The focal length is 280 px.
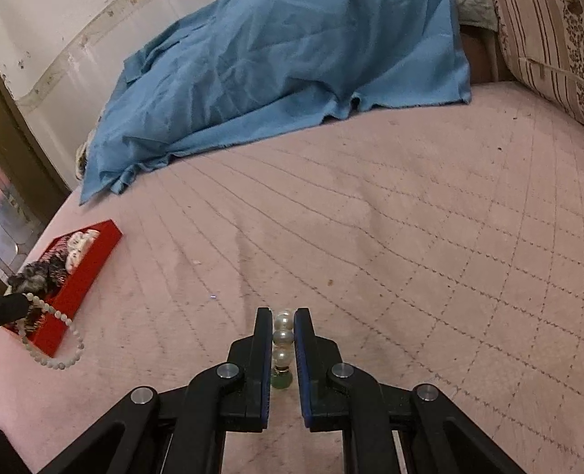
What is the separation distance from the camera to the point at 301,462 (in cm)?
11.9

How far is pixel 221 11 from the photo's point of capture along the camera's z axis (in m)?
0.530

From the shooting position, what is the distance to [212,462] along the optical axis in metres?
0.044

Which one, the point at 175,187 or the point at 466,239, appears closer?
the point at 466,239

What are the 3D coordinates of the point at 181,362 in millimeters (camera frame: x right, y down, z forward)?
(-89, 102, 196)

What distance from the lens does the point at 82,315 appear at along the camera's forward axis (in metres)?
0.281

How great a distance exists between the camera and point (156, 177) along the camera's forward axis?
0.540 meters

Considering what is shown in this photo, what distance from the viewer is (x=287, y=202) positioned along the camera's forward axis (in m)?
0.312

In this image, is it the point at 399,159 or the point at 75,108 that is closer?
the point at 399,159

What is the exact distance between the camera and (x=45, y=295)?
333mm

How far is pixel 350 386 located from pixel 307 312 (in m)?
0.048

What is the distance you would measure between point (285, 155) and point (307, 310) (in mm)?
326

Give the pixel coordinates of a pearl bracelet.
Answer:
(282, 338)

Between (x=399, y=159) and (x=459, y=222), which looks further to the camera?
(x=399, y=159)

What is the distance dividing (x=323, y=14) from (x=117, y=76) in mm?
837

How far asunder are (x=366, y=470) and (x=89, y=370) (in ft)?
0.961

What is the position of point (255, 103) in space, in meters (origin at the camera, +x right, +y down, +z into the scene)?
(-0.070, -0.265, 0.505)

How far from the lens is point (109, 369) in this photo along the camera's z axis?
8.03 inches
